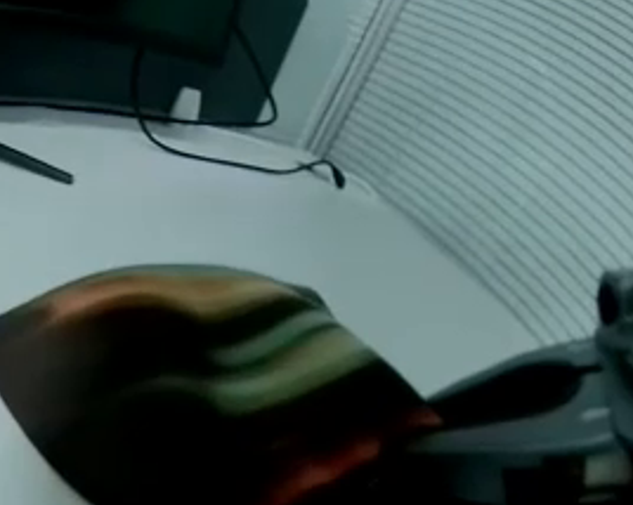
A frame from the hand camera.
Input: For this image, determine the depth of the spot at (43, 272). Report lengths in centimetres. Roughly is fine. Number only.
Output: 16
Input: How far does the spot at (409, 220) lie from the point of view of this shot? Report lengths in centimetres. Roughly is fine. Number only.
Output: 74
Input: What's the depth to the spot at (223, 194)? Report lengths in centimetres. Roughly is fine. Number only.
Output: 37
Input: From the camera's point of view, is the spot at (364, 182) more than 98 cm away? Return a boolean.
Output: false
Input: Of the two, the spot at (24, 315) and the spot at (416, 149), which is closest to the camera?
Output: spot at (24, 315)
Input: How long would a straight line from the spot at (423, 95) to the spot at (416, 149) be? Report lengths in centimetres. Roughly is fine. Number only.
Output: 11
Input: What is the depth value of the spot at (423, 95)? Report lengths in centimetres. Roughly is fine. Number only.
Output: 76
